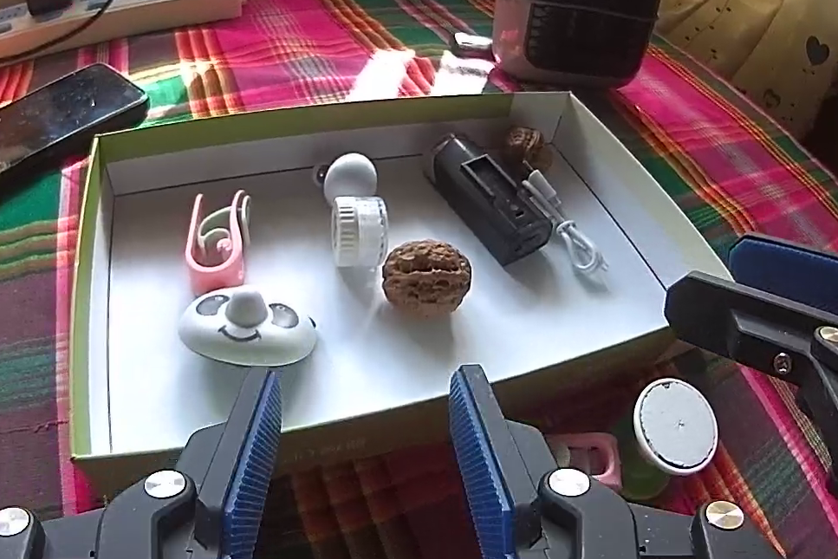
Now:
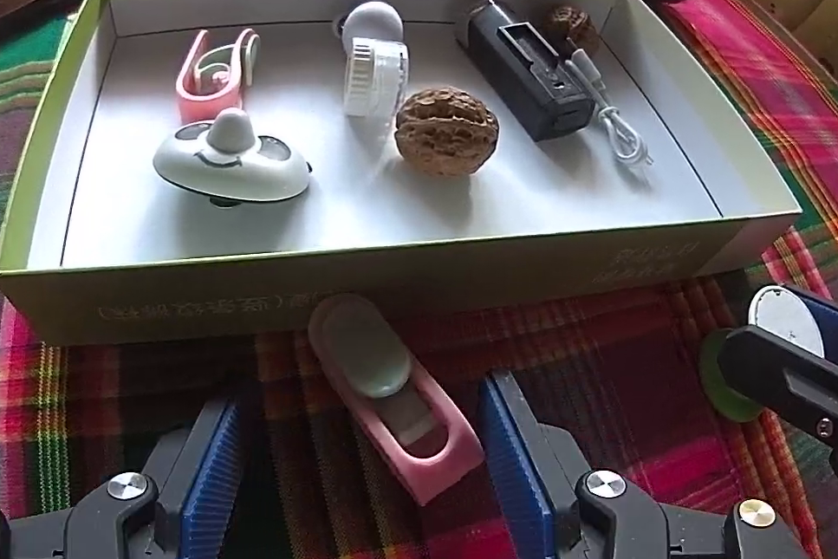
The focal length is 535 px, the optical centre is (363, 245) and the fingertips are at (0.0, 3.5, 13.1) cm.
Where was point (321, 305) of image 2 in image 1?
[346, 453]
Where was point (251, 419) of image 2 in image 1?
[298, 544]
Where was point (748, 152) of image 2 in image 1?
[693, 241]
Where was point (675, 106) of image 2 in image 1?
[625, 205]
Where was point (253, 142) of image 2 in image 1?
[266, 314]
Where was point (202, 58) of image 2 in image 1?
[202, 224]
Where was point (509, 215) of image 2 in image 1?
[487, 342]
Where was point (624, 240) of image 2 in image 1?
[588, 362]
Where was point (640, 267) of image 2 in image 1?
[603, 372]
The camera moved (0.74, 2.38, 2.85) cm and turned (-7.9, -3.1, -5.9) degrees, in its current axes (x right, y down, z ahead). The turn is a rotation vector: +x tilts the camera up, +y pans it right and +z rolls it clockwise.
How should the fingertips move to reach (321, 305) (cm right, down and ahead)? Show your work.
Same point in image 1: (346, 453)
Lens distortion: too large to triangulate
Estimated depth ≈ 12.0 cm
Right of the camera = (x - centre x) * depth / focal length = (321 - 363) * 12.0 / 535 = -0.9 cm
Down from the camera = (y - centre y) * depth / focal length = (305 - 245) * 12.0 / 535 = 1.3 cm
Offset = (right, down, depth) - fingertips = (-0.9, 1.3, 12.0) - (0.0, 3.5, 13.1) = (-0.9, -2.2, -1.1) cm
Is that point where the fingertips would close? no
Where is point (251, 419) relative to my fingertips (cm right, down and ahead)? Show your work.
Same point in image 1: (298, 544)
Lens distortion: too large to triangulate
Estimated depth ≈ 12.0 cm
Right of the camera ≈ -2.6 cm
Down from the camera ≈ 4.1 cm
Offset = (right, down, depth) - fingertips = (-2.6, 4.1, 12.0) - (0.0, 3.5, 13.1) = (-2.6, 0.6, -1.1) cm
Is that point where the fingertips would close? maybe
